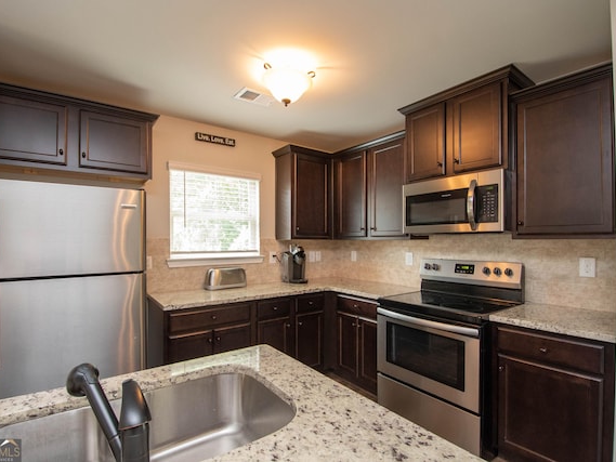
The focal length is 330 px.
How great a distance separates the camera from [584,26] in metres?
1.75

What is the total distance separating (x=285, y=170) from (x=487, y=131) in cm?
191

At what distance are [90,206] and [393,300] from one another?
2.17m

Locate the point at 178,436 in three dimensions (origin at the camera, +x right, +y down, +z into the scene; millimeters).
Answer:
(-394, 623, 996)

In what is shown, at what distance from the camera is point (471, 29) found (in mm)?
1784

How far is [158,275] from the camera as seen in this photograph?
9.39 ft

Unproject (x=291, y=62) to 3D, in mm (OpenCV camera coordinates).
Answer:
(-105, -1063, 2092)

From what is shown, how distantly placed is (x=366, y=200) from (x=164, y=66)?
210cm

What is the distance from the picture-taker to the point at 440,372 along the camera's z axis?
2.23 m

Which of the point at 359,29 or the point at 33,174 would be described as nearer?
the point at 359,29

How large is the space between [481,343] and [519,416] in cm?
43

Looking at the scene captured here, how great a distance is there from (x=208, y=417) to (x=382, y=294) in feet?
6.51

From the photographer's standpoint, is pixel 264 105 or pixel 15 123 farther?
pixel 264 105

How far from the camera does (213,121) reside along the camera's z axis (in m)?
3.09

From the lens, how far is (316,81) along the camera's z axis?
92.5 inches

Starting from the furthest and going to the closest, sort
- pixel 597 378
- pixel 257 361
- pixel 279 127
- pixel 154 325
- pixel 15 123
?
pixel 279 127 > pixel 154 325 > pixel 15 123 > pixel 597 378 > pixel 257 361

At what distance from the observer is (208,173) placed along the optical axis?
10.4ft

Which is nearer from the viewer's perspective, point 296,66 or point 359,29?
point 359,29

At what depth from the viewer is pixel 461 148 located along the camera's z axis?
241 centimetres

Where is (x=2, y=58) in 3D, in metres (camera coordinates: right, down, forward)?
(-1.87, -1.05, 1.98)

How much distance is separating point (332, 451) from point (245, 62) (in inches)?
82.9

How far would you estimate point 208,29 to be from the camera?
177 cm

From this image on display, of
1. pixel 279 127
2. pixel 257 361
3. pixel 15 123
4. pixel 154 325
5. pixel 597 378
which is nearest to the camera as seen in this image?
pixel 257 361
